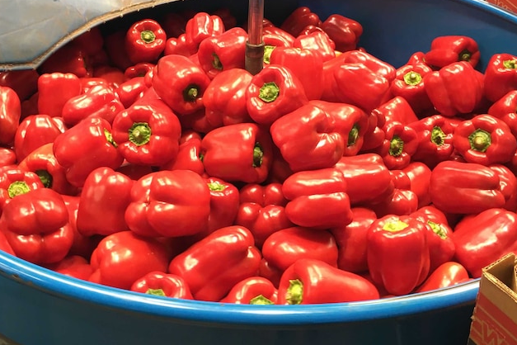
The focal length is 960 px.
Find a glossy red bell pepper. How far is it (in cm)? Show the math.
Location: (322, 285)
Edge pixels: (279, 281), (378, 290)
Size in the image = √((378 − 279)² + (290 − 281)²) = 99 px
Real size ≈ 10.0 cm
Distance = focal length × real size ÷ size in the image = 960 × 10.0 ÷ 99 = 97.0 cm
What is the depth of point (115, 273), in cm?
100.0
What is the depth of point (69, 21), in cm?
126.2
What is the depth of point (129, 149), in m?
1.120
